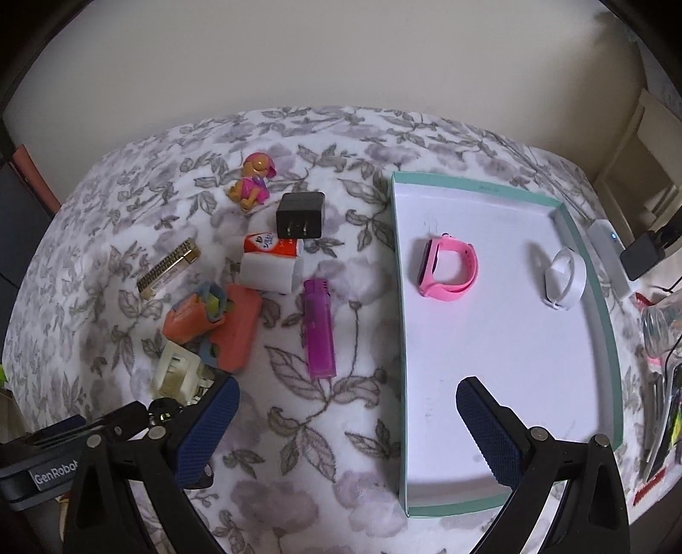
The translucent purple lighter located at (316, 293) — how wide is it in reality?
2.0cm.
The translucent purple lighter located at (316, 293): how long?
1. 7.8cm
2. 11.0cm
1. 7.8cm
